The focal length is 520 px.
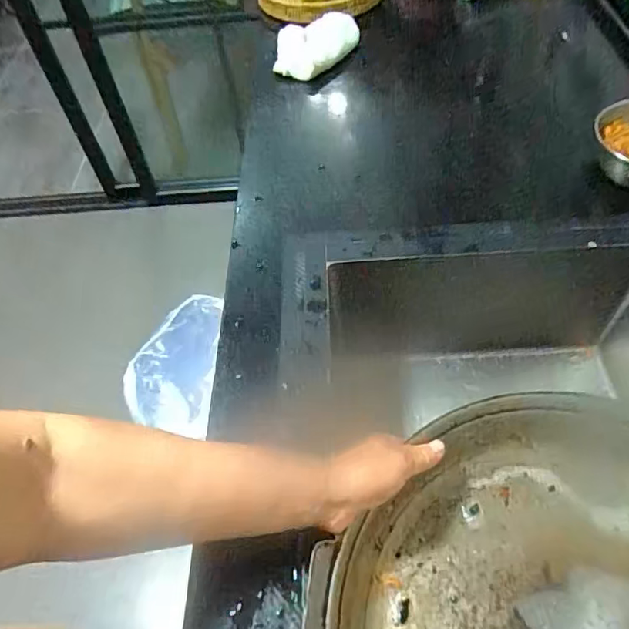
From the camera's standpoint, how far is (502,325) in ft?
2.18

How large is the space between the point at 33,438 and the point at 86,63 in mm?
1508

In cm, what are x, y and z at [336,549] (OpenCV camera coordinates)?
(1.6, 16.6, 37.0)

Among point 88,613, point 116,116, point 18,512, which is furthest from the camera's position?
point 116,116

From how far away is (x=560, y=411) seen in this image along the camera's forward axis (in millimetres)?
433

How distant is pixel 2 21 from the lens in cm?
221.4

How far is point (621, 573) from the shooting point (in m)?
0.40

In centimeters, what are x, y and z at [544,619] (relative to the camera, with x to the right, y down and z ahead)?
(17.0, 22.5, 38.7)

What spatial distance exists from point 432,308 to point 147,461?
437 mm

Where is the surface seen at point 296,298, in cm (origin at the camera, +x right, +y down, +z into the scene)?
(-1.9, -1.6, 53.5)

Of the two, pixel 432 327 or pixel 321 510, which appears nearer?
pixel 321 510

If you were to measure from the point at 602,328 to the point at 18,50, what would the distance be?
8.362 ft

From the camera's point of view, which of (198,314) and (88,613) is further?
(88,613)

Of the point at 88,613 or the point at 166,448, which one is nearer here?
the point at 166,448

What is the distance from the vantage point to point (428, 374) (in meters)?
0.67

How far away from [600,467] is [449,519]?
0.14m

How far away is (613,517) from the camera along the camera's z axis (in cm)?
42.1

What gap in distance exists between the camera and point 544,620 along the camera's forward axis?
387 mm

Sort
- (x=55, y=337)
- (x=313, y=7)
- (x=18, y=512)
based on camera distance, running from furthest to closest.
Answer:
(x=55, y=337) → (x=313, y=7) → (x=18, y=512)

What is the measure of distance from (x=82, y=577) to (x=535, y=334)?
948 millimetres

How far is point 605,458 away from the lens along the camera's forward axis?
0.44 metres

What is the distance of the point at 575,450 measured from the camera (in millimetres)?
444

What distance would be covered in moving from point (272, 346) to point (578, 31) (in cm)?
92.0
